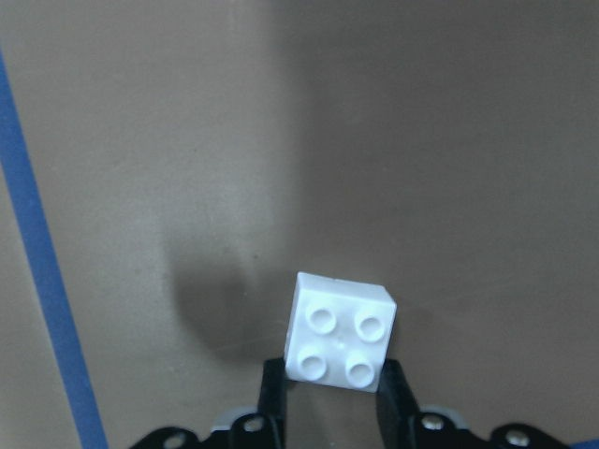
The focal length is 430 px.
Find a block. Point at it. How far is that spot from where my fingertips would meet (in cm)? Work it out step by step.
Where the fingertips would meet: pixel (335, 381), depth ≈ 16.0 cm
Block: pixel (342, 318), depth ≈ 14.6 cm
Ahead = object depth − fingertip depth = 14.6 − 16.0 = -1.4 cm
Right of the fingertips ≈ 0.1 cm
Down from the fingertips ≈ -2.7 cm
Distance = √(ahead² + right² + down²) = √((-1.4)² + 0.1² + (-2.7)²) = 3.0 cm
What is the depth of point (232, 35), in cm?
14.8
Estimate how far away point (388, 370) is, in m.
0.145
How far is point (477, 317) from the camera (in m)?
0.168
